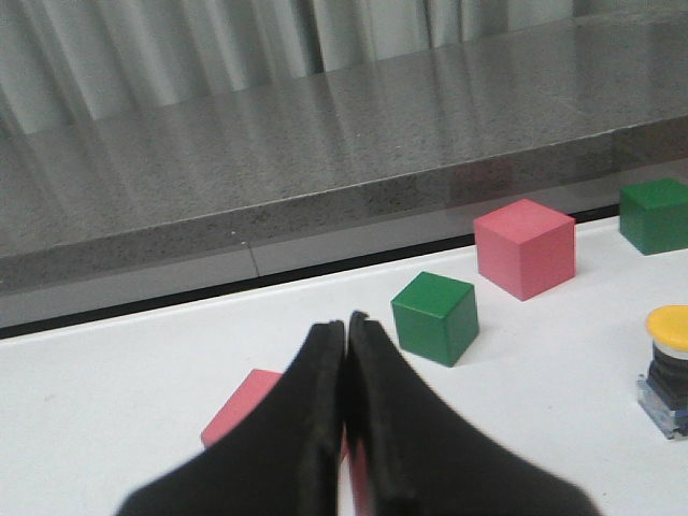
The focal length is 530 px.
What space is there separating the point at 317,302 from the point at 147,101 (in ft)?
2.627

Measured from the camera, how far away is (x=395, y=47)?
3.609 feet

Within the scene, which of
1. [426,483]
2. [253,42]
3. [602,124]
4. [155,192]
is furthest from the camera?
[253,42]

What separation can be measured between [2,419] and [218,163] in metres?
0.353

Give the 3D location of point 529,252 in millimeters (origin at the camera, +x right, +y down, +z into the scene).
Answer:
(154, 15, 443)

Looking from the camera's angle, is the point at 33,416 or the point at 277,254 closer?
the point at 33,416

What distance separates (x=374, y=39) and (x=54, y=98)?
680 mm

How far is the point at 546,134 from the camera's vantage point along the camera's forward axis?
528 millimetres

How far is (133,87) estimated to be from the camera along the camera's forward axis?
1.117 m

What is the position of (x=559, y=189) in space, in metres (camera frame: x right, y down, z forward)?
(0.216, -0.045, 0.533)

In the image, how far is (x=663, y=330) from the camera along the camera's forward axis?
0.301m

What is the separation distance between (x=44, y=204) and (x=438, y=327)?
52.1 centimetres

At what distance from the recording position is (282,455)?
67 millimetres

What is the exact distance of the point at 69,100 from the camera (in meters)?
1.121

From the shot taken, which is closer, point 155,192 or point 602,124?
point 602,124

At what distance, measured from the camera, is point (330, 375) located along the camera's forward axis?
0.314 feet

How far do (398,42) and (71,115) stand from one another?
0.712m

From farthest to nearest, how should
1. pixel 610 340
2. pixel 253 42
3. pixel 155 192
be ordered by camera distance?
1. pixel 253 42
2. pixel 155 192
3. pixel 610 340

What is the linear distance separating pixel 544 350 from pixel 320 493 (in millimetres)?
379

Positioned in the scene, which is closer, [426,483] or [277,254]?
[426,483]

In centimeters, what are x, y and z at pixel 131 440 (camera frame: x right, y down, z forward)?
(-16.5, 15.9, 41.1)

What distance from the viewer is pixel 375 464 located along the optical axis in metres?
0.070

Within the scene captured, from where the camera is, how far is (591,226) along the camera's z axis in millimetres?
545
